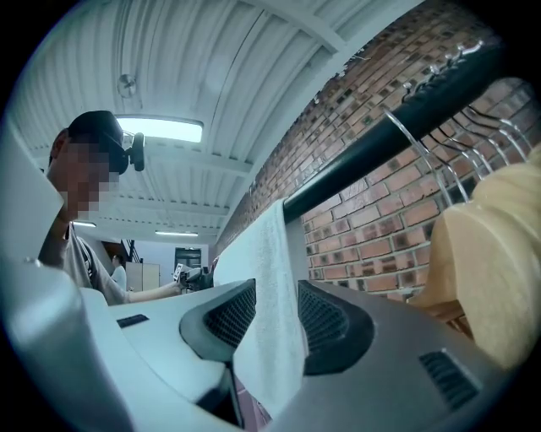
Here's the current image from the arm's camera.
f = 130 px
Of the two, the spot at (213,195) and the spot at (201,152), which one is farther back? the spot at (213,195)
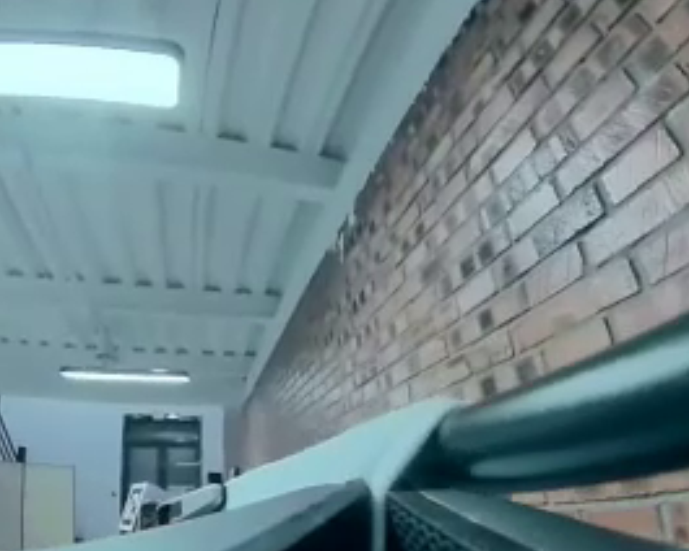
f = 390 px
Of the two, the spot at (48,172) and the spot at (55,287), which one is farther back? the spot at (55,287)
